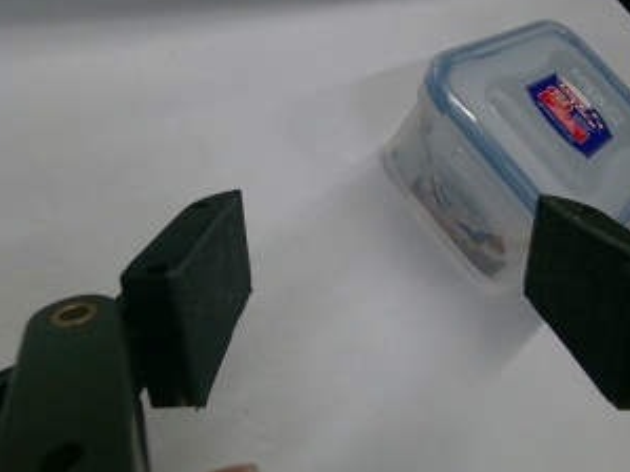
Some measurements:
**How far into the scene is the tub at [529, 142], counting from the camera (mm)? Use a full sentence.**
The camera's distance to the tub at [529, 142] comes out to 160 mm.

**How much distance separates the camera from the surface at [532, 89] (mm)? Use a full sentence.**
The camera's distance to the surface at [532, 89] comes out to 175 mm.

**Where along the depth axis is the surface at [49, 340], counting from the camera (mm)? Use a full sentence.**
Measured from the camera, the surface at [49, 340] is 69 mm away.

**What margin of depth does the surface at [184, 152] have over the surface at [561, 272] (mm)? Use a full sentence.**
The difference in camera distance, the surface at [184, 152] minus the surface at [561, 272], is 73 mm.

**Along the viewing direction, how far away is the surface at [458, 272] (mm)? Use a full sentence.**
The depth of the surface at [458, 272] is 186 mm.

**Quick one: the surface at [397, 380] nearer the lens than the surface at [93, 28]? Return a boolean.**
true

